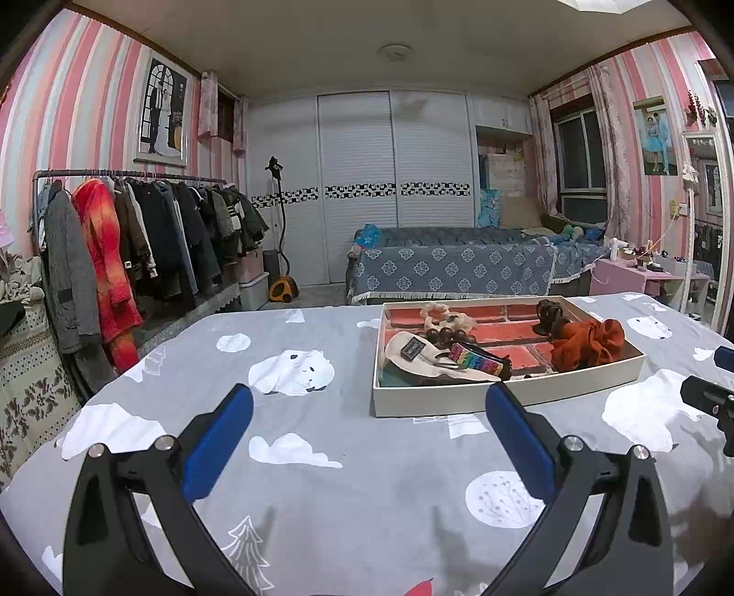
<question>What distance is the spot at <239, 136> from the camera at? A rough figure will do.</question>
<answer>About 289 cm.</answer>
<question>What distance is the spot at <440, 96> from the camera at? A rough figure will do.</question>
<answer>About 293 cm.</answer>
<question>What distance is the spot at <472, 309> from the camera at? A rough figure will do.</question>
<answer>About 46 cm.</answer>
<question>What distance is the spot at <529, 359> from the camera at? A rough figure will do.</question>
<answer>About 32 cm.</answer>
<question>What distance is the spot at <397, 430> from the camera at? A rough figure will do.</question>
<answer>About 24 cm.</answer>
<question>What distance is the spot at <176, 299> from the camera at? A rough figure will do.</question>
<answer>About 149 cm.</answer>
